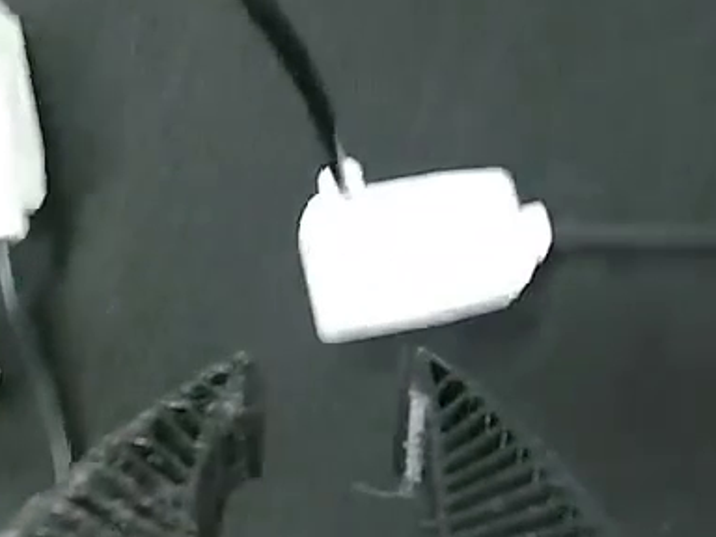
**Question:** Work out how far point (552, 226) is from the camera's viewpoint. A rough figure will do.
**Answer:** about 8 inches

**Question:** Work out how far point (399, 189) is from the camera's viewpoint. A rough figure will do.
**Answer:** about 8 inches

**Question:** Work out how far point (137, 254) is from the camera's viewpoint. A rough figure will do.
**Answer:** about 8 inches

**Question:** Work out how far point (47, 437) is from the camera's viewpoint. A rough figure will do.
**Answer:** about 8 inches

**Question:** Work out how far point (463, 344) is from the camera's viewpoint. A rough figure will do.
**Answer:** about 8 inches

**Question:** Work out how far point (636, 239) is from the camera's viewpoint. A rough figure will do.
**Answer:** about 8 inches

